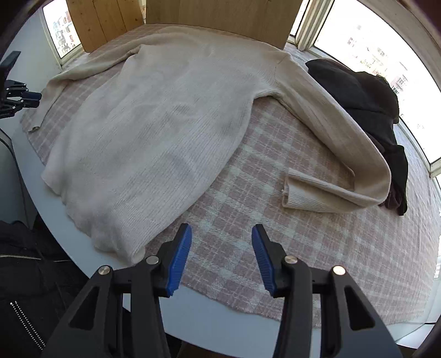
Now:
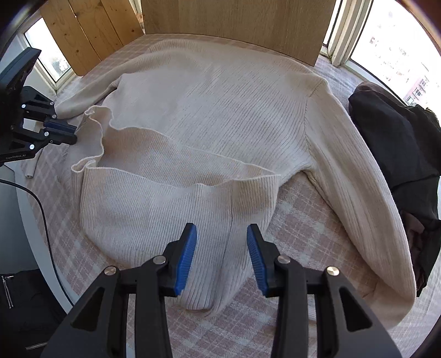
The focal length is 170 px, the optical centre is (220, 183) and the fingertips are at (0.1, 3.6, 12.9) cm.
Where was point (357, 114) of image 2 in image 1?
[312, 71]
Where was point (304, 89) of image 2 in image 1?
[273, 60]
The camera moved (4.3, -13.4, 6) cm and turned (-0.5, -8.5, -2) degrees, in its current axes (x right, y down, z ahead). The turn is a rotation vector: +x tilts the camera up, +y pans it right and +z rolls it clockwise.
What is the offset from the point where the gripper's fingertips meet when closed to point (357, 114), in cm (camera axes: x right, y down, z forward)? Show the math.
In image 1: (312, 71)
Lens distortion: too large to triangulate
Depth ≈ 17.5 cm
Right of the camera ≈ 20.5 cm
Down from the camera ≈ -10.3 cm
Offset = (right, down, depth) − fingertips = (20.5, -10.3, 17.5) − (0.1, 3.6, 12.9) = (20.4, -13.9, 4.6) cm
Would closing now pinch that exact spot? no
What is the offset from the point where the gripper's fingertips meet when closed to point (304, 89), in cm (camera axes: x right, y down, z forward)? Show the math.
In image 1: (273, 60)
Lens distortion: too large to triangulate
Depth ≈ 21.0 cm
Right of the camera ≈ 12.9 cm
Down from the camera ≈ -14.6 cm
Offset = (right, down, depth) − fingertips = (12.9, -14.6, 21.0) − (0.1, 3.6, 12.9) = (12.8, -18.2, 8.1) cm
Would closing now pinch that exact spot? no
